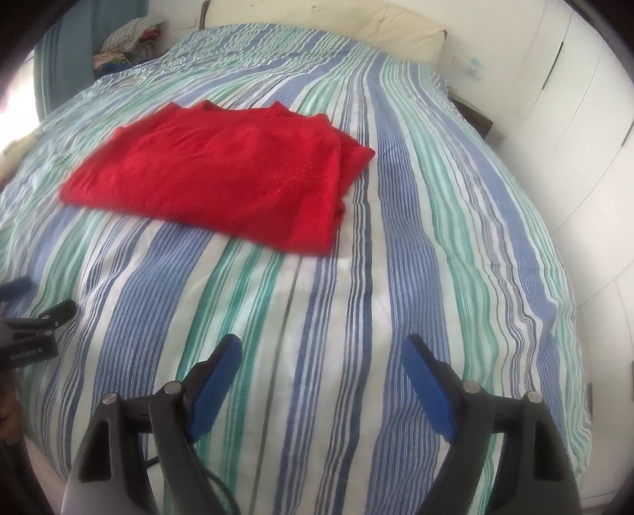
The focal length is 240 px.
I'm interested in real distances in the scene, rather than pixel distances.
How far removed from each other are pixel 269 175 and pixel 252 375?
17.5cm

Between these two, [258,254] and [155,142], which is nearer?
[258,254]

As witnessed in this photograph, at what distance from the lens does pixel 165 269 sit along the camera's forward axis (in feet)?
0.534

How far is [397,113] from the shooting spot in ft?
1.443

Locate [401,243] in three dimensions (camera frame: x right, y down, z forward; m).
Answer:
(0.079, -0.027, 0.224)

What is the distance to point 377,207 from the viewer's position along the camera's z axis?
0.247 m

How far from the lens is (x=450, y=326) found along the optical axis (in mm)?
182

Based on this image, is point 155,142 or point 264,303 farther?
point 155,142

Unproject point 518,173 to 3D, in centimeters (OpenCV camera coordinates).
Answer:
(124.9, -62.2, 105.7)

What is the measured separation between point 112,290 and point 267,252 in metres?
0.136

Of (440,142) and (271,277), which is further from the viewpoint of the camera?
(440,142)

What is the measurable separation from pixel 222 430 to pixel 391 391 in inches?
4.42

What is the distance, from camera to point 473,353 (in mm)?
173

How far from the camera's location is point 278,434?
122 mm

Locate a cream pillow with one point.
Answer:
[325, 28]

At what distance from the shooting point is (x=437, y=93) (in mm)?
812

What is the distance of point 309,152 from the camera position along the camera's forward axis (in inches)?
9.85

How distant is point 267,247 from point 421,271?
13.6 centimetres
